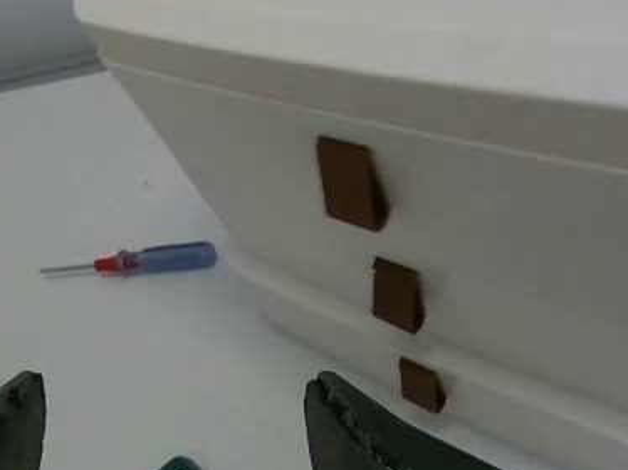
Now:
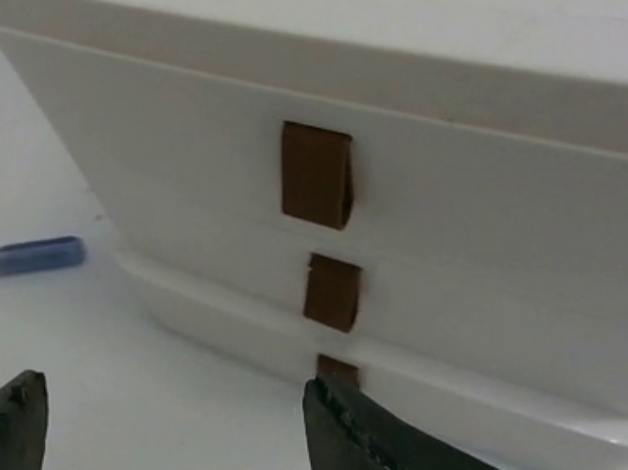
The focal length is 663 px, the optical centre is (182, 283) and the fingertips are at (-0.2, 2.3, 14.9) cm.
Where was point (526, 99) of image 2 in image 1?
[496, 116]
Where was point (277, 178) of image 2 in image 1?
[319, 185]
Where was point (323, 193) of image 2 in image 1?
[355, 198]
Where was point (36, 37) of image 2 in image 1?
[141, 71]
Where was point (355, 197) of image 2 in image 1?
[389, 203]
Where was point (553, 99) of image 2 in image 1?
[517, 116]
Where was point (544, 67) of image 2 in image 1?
[502, 88]
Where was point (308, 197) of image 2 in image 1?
[344, 201]
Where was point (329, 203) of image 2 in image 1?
[362, 207]
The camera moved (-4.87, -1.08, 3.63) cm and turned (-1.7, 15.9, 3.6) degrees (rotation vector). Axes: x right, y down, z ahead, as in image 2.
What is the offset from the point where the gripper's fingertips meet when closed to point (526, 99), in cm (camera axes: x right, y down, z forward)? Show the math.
Same point in image 1: (496, 116)
Lens distortion: small
Corrected for the turn = (496, 116) rotated by (1.7, -15.9, -3.6) degrees = (283, 97)
Parallax in x = 283 - 526 = -243 px
Pixels from centre = 283 - 182 = 101 px
Depth = (focal length * move right - pixels from centre * move ahead) / parallax = (663 * (-4.87) - 101 * 3.63) / (-243) = (-3228.81 - 366.63) / (-243) = -3595.44 / (-243) = 14.8 cm
Right of the camera = (x - centre x) * depth / focal length = (526 - 182) * 14.8 / 663 = 7.7 cm
Down from the camera = (y - centre y) * depth / focal length = (99 - 283) * 14.8 / 663 = -4.1 cm
Offset = (right, down, depth) - fingertips = (7.7, -4.1, 14.8) - (-0.2, 2.3, 14.9) = (7.9, -6.4, -0.1) cm
Would closing now pinch that exact spot? no
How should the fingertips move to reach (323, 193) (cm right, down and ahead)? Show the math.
Same point in image 1: (355, 198)
Lens distortion: small
Corrected for the turn = (355, 198) rotated by (1.7, -15.9, -3.6) degrees = (162, 176)
Parallax in x = 162 - 323 = -161 px
Pixels from centre = 162 - 182 = -20 px
Depth = (focal length * move right - pixels from centre * move ahead) / parallax = (663 * (-4.87) - (-20) * 3.63) / (-161) = (-3228.81 - (-72.6)) / (-161) = -3156.21 / (-161) = 19.6 cm
Right of the camera = (x - centre x) * depth / focal length = (323 - 182) * 19.6 / 663 = 4.2 cm
Down from the camera = (y - centre y) * depth / focal length = (193 - 283) * 19.6 / 663 = -2.7 cm
Offset = (right, down, depth) - fingertips = (4.2, -2.7, 19.6) - (-0.2, 2.3, 14.9) = (4.4, -5.0, 4.7) cm
Would closing now pinch that exact spot? no
